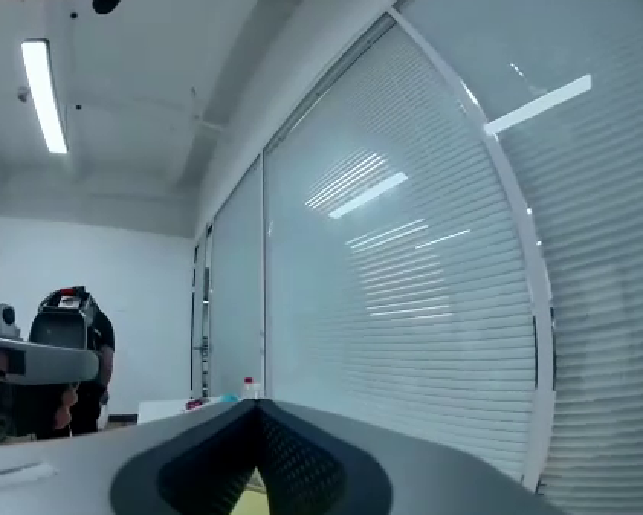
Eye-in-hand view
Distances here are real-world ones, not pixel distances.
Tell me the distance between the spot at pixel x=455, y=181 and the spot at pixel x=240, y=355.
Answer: 1.371m
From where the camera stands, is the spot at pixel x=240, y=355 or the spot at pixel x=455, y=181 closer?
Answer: the spot at pixel x=455, y=181
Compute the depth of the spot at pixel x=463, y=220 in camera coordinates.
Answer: 0.547m
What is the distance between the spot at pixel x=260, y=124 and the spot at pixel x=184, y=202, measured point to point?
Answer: 2.134m
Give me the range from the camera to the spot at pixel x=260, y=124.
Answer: 1.591m
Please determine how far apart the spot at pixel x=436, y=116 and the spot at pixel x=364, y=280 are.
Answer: 0.532m
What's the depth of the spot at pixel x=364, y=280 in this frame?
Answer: 0.748m
